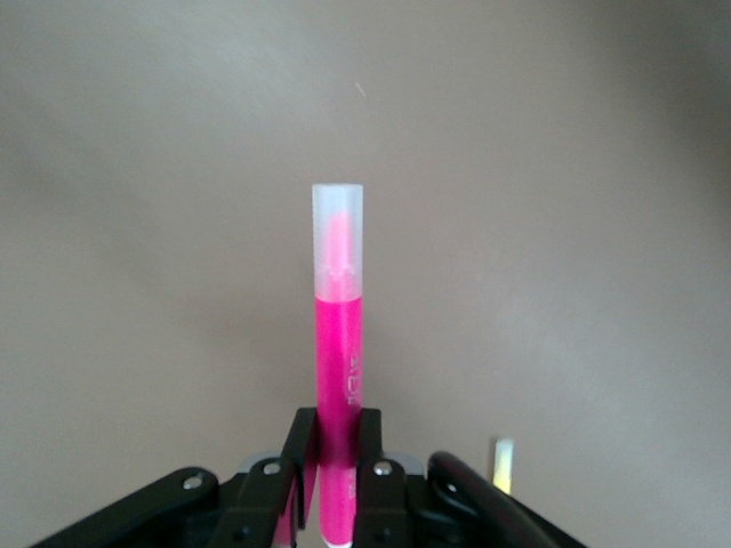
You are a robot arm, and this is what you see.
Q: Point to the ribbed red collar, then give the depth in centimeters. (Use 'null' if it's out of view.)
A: null
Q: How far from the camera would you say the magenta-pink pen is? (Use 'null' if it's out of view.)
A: 13.9cm
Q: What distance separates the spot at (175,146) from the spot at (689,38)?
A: 43.8cm
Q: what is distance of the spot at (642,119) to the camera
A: 38.4cm
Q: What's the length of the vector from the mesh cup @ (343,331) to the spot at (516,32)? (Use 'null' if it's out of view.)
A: null
